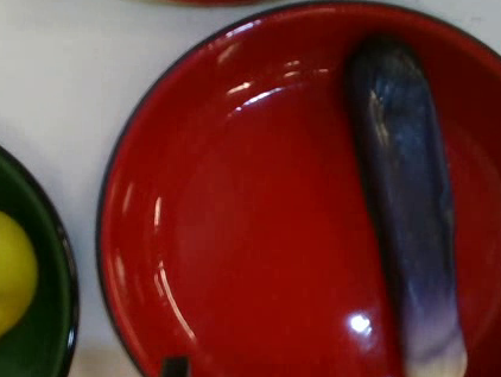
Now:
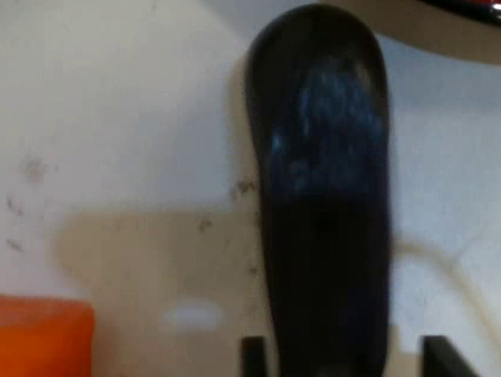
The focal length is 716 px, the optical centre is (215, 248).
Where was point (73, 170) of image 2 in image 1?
out of view
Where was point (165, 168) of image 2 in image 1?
out of view
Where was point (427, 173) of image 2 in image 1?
out of view
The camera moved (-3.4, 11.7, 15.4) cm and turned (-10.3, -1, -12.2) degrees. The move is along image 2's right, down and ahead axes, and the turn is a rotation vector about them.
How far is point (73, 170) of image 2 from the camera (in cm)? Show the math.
Same point in image 1: out of view, so can't triangulate
Depth by eye: about 24.0 cm
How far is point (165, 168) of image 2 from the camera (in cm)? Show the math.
Same point in image 1: out of view, so can't triangulate
Depth by eye: about 23.8 cm
